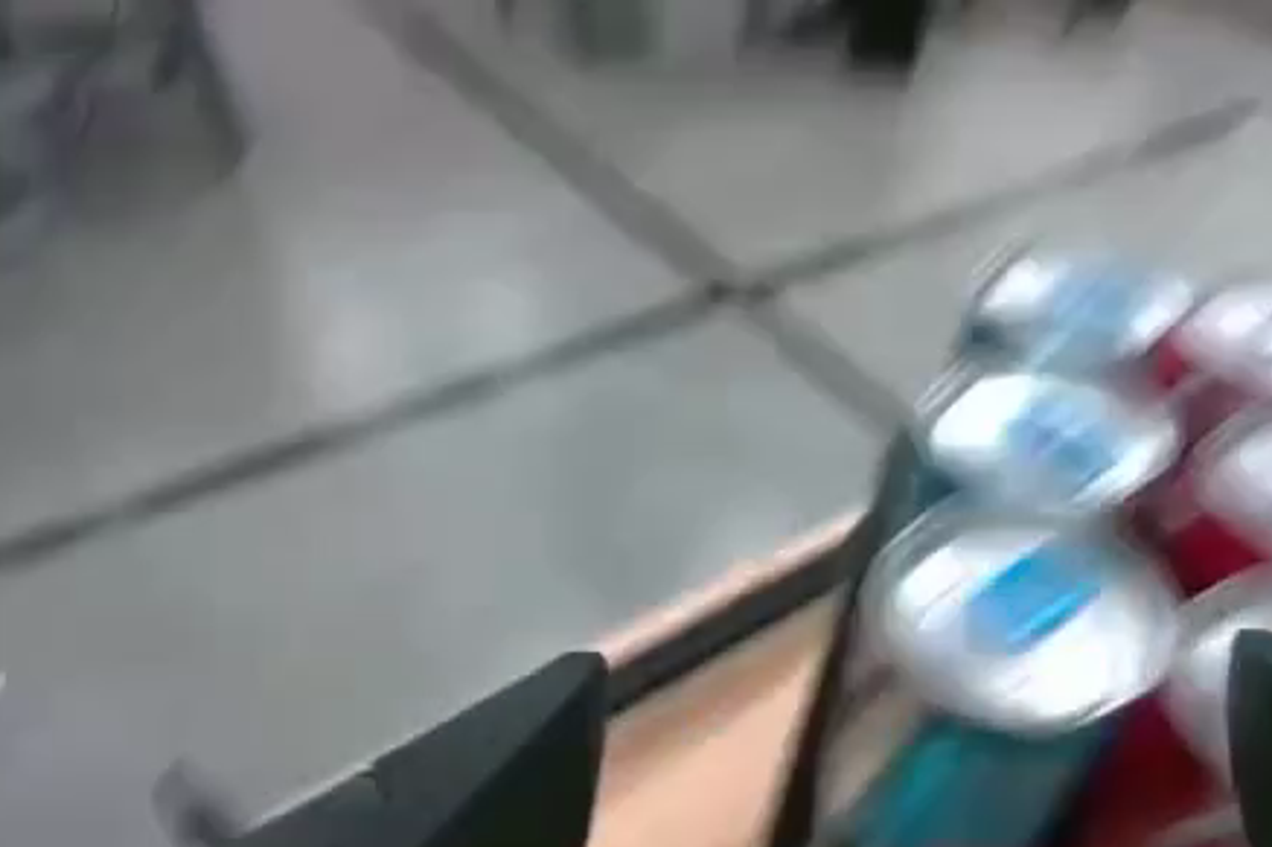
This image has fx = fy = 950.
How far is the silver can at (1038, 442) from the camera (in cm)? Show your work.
Physical size ~ 5.5 cm
Edges: (918, 421), (1168, 466)
Apparent size = sqrt((1168 - 918)**2 + (466 - 421)**2) = 254 px
Distance from the camera = focal length * physical size / apparent size = 950 * 5.5 / 254 = 20.6 cm
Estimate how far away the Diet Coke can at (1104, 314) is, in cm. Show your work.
Physical size ~ 5.7 cm
Edges: (967, 314), (1183, 314)
Apparent size = 1183 - 967 = 216 px
Distance from the camera = focal length * physical size / apparent size = 950 * 5.7 / 216 = 25.1 cm
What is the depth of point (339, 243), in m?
2.292
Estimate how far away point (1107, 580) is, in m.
0.178
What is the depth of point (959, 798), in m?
0.171
